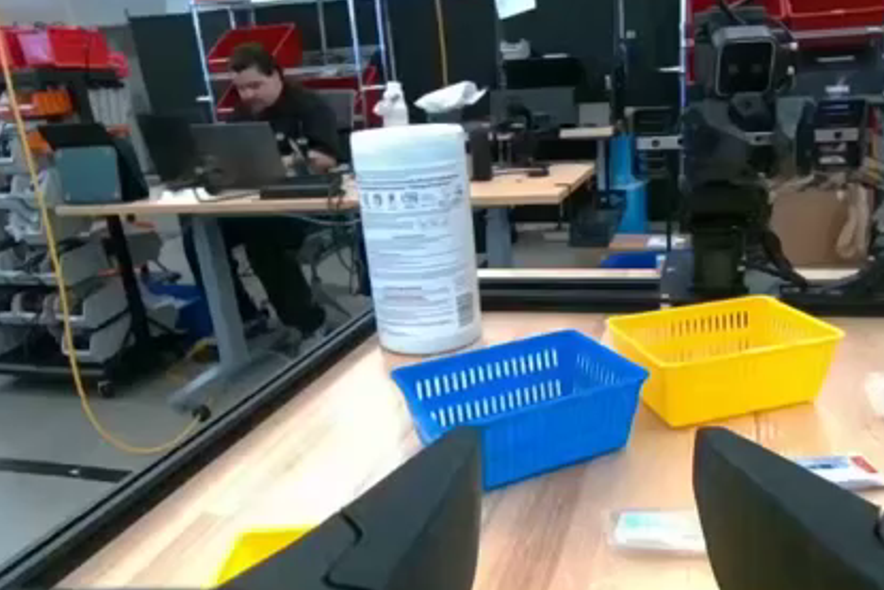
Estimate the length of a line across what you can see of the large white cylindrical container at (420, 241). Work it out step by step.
Physical span ≈ 10.1 cm
Edges: (366, 245), (472, 233)
Span in the image = √((472 - 366)² + (245 - 233)²) = 107 px
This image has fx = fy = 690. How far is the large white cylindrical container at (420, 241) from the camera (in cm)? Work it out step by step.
Depth = focal length × physical span / span in the image = 690 × 10.1 / 107 = 65.1 cm
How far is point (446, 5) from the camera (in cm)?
372.1
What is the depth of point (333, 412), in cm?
57.4
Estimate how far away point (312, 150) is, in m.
2.63
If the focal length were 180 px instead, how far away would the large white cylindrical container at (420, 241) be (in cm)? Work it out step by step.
Depth = focal length × physical span / span in the image = 180 × 10.1 / 107 = 17.0 cm
